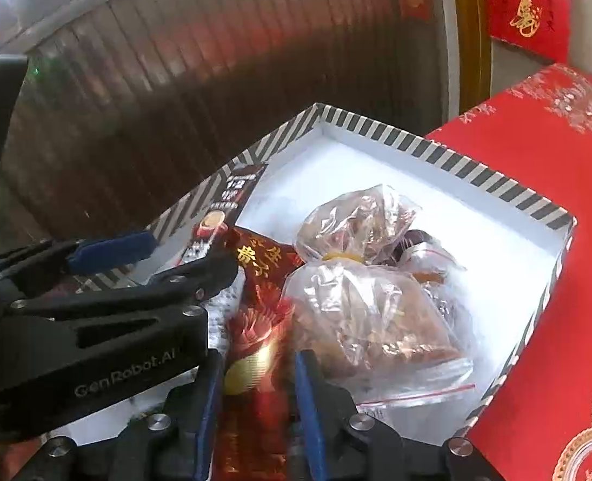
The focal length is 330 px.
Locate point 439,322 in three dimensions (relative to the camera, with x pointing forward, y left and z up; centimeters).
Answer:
(12.2, -5.8, -3.1)

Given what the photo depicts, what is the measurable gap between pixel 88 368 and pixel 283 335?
6.8 cm

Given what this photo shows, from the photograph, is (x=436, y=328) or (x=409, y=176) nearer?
(x=436, y=328)

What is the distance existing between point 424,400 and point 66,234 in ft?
1.33

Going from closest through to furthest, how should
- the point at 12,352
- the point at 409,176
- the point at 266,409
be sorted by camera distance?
the point at 12,352
the point at 266,409
the point at 409,176

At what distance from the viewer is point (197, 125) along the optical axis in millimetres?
374

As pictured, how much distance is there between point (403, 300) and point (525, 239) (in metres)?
0.13

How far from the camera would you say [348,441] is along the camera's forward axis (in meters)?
0.07

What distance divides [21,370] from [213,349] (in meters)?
0.07

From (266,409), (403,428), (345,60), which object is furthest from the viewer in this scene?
(345,60)

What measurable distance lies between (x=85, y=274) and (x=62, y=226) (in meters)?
0.24

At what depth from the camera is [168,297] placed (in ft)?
0.36

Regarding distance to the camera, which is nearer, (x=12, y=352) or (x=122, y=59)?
(x=12, y=352)

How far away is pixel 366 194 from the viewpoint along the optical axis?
164mm

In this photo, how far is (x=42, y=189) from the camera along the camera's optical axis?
29.4 centimetres

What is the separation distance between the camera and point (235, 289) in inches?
6.61

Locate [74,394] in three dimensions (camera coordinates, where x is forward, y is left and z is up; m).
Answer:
(0.065, 0.057, -0.039)

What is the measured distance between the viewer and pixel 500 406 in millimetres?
132

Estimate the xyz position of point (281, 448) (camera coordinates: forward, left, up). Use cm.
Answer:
(9.6, 0.3, -6.9)

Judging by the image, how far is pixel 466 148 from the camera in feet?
0.85

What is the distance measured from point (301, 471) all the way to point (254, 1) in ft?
1.41

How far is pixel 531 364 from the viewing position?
140 mm

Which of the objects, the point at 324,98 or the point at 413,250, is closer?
the point at 413,250
